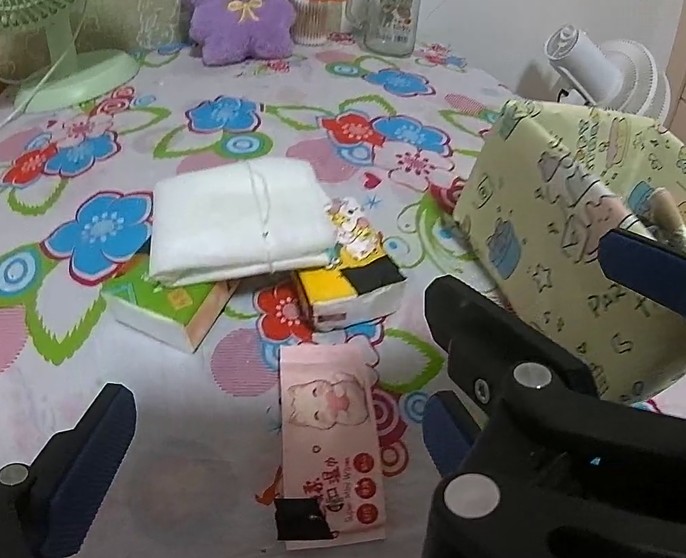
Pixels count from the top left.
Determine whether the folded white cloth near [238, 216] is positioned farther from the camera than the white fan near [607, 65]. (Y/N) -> N
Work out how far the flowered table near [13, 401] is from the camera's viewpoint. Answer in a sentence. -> The depth is 0.158 metres.
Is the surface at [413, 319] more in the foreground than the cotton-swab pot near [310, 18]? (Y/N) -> Y
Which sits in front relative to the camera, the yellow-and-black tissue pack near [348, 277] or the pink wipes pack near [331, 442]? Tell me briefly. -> Closer: the pink wipes pack
